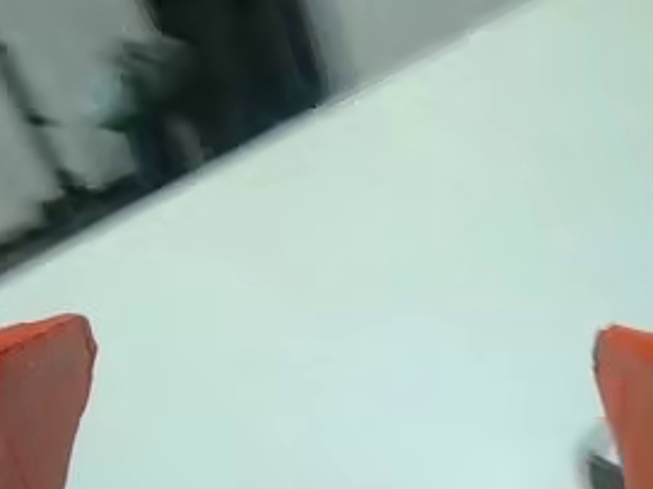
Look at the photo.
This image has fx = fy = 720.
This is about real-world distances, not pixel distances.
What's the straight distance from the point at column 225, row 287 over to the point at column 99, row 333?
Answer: roughly 8.5 centimetres
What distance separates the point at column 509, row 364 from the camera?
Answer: The depth is 29.2 centimetres.
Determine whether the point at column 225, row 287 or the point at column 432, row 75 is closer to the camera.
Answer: I'd say the point at column 225, row 287.
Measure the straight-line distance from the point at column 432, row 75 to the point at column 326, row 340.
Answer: Around 45.3 centimetres, point to point.
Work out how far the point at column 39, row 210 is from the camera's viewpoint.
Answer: Somewhere near 325.4 centimetres.
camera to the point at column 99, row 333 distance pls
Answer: Roughly 46.2 centimetres from the viewpoint.
